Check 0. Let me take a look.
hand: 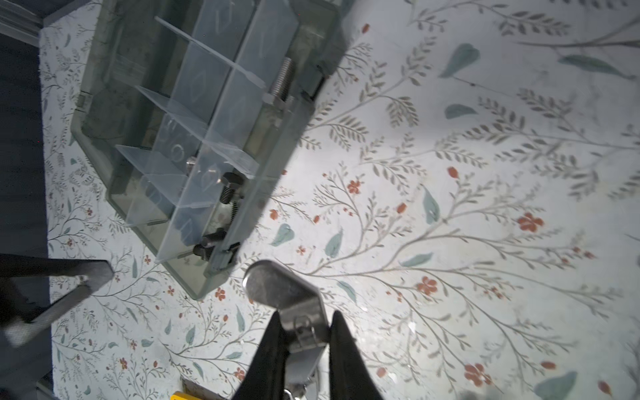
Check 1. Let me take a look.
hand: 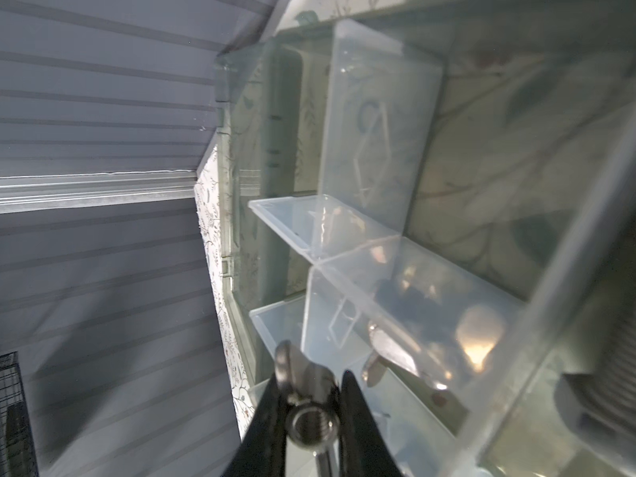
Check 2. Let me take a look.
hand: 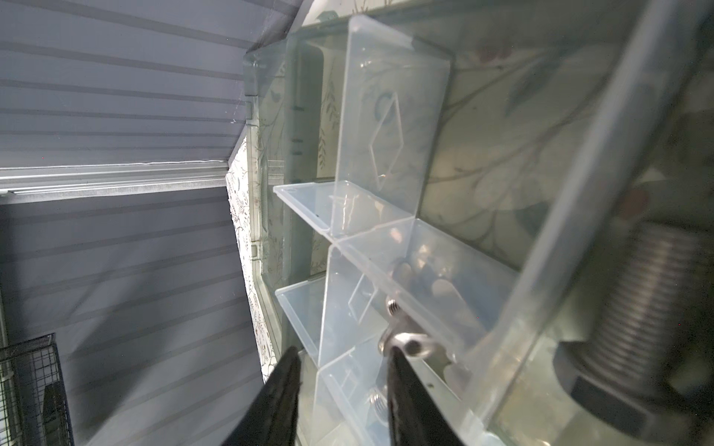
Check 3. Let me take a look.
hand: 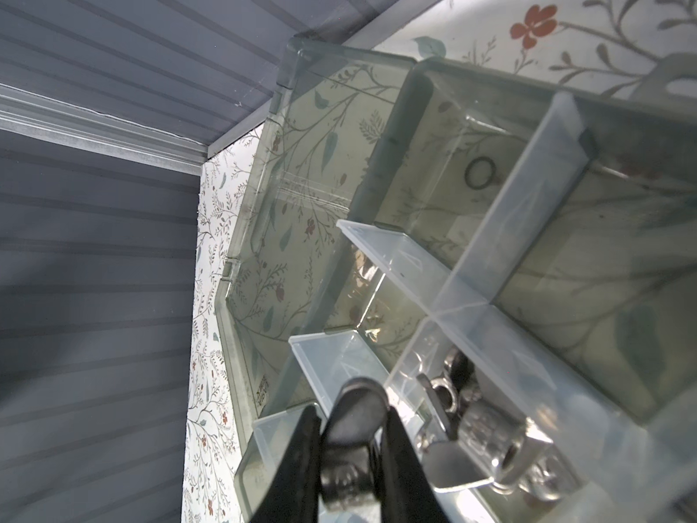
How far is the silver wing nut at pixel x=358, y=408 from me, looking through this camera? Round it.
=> It's roughly 8 cm from the lens.
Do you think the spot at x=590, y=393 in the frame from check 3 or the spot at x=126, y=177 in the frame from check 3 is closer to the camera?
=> Going with the spot at x=590, y=393 in the frame from check 3.
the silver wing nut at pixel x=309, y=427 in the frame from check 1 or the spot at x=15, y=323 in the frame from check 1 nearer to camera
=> The silver wing nut at pixel x=309, y=427 in the frame from check 1 is in front.
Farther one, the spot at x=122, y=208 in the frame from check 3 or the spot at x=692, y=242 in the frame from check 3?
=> My answer is the spot at x=122, y=208 in the frame from check 3.
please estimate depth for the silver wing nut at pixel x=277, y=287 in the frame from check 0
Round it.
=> Around 9 cm.
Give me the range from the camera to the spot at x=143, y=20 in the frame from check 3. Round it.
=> Close to 26 cm.
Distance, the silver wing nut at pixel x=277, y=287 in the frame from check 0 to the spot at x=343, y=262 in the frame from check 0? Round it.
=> About 16 cm, straight-line.
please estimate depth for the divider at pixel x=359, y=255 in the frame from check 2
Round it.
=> It's about 9 cm away.
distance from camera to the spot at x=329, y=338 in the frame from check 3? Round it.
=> About 19 cm.
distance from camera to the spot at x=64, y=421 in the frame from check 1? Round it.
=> It's roughly 45 cm from the lens.
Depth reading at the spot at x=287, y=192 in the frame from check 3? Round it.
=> Roughly 29 cm from the viewpoint.
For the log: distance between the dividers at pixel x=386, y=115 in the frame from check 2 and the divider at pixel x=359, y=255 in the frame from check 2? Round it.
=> Roughly 5 cm in a straight line.
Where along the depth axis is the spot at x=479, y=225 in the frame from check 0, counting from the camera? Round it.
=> About 19 cm from the camera.
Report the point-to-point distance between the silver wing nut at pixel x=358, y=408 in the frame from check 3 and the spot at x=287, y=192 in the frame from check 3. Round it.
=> 24 cm or so.
